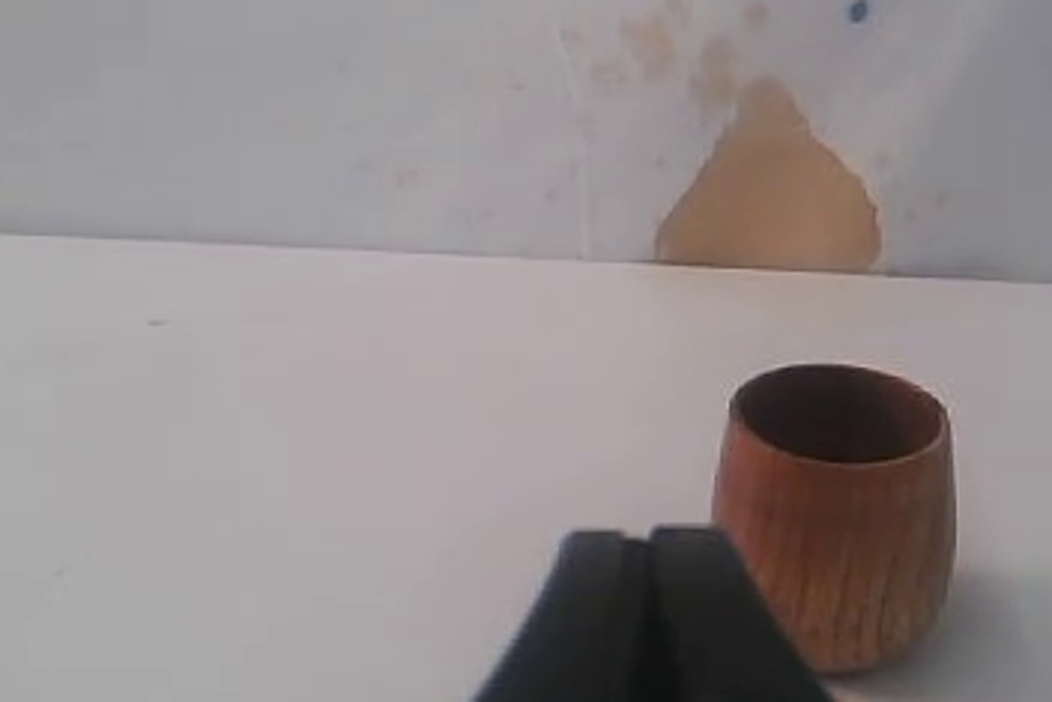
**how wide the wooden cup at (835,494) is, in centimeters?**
Close to 7.2 cm.

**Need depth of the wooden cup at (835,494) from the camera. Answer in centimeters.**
Close to 42.3 cm.

